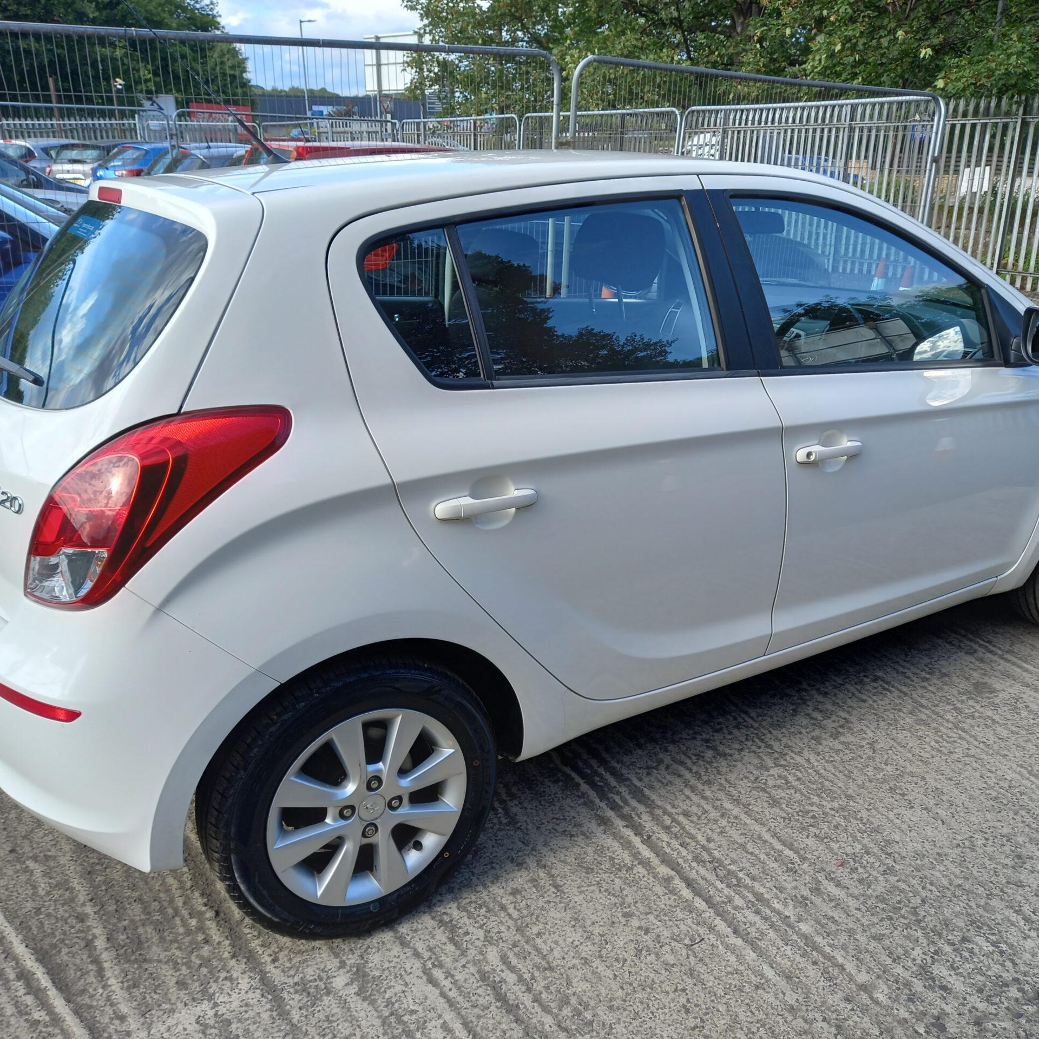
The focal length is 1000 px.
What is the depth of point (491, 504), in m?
1.87
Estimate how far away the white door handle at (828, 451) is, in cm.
236.3
